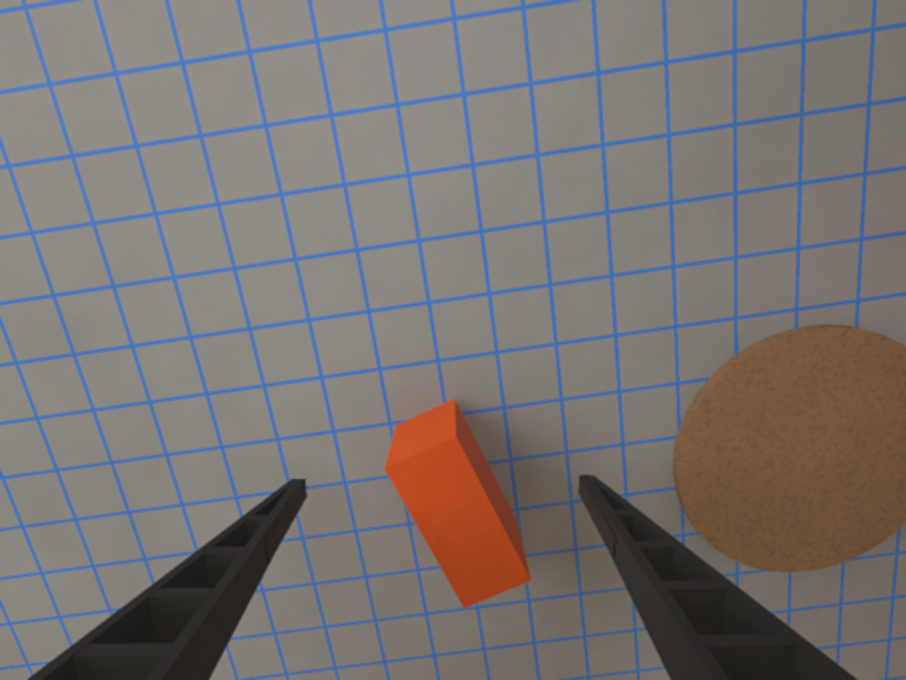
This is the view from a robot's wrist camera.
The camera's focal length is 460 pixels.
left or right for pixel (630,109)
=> right
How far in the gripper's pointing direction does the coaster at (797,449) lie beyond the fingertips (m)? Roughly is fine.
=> about 0.02 m
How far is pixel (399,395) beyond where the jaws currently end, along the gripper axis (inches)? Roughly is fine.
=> about 1 in
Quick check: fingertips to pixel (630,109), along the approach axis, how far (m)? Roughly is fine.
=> about 0.02 m
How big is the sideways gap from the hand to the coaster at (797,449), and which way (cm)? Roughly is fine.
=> right by 12 cm
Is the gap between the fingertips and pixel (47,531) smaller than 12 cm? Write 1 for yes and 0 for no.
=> 0
